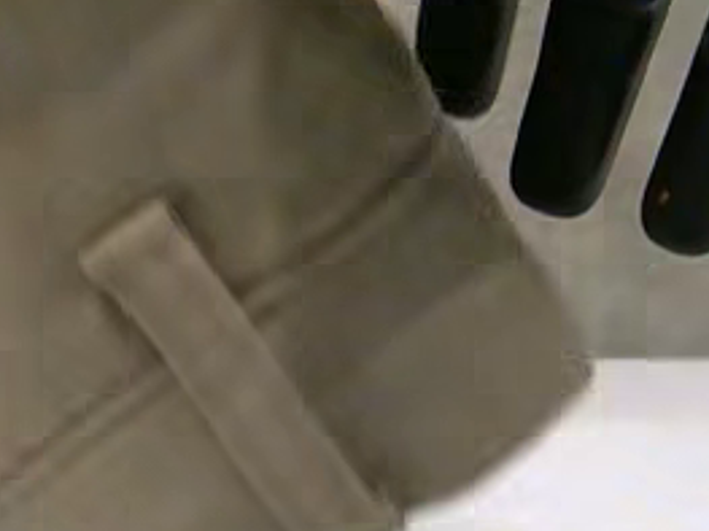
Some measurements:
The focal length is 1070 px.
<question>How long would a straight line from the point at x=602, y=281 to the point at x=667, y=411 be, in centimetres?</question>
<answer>My estimate is 14.9 centimetres.</answer>
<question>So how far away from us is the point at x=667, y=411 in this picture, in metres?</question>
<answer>The depth is 0.503 metres.</answer>
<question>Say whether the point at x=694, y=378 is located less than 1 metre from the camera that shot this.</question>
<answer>yes</answer>
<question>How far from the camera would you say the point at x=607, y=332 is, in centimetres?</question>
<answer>The point at x=607, y=332 sits about 64.2 centimetres away.</answer>
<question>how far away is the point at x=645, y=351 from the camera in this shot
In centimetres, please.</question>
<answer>That's 63.5 centimetres.</answer>
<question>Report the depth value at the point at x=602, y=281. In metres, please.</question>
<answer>The camera is 0.641 metres from the point at x=602, y=281.</answer>
